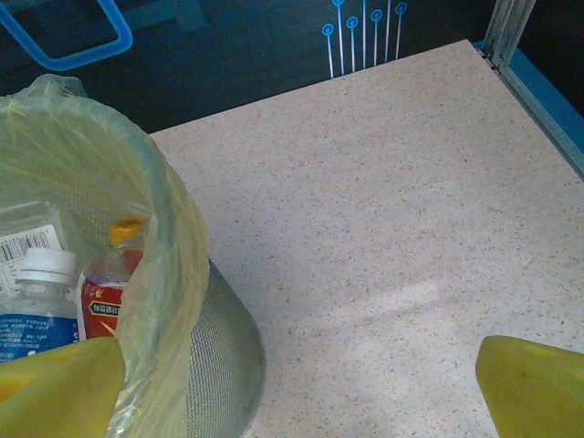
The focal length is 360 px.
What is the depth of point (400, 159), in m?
0.492
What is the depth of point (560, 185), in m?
0.434
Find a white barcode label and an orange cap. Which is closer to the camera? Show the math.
White barcode label: at (15, 245), depth ~ 24.5 cm
Orange cap: at (122, 230), depth ~ 30.3 cm
Depths: 24.5 < 30.3
Closer to the camera: white barcode label
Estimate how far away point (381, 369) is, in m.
0.371
